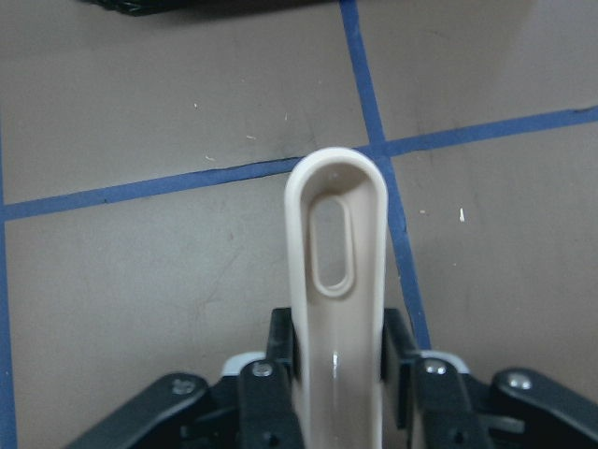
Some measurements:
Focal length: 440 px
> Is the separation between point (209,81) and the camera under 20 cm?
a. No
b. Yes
a
